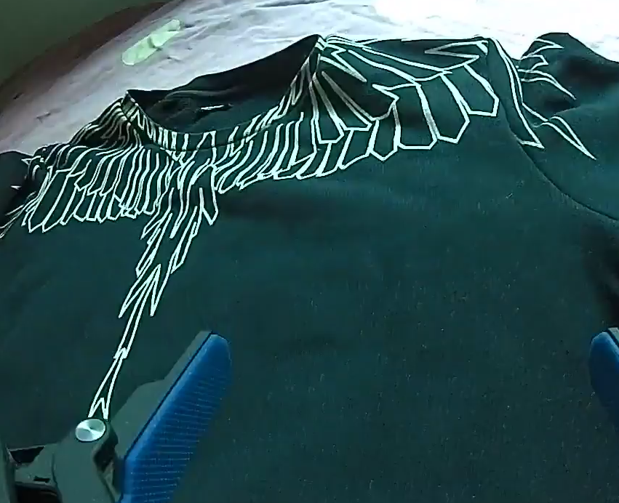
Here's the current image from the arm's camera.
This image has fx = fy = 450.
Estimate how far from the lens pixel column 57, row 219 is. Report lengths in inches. 13.2 in
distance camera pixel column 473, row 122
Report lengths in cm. 23.0 cm
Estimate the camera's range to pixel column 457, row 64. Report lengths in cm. 26.9 cm
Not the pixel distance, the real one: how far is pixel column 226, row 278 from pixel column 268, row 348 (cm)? 5.2 cm
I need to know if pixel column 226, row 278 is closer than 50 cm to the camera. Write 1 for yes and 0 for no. 1
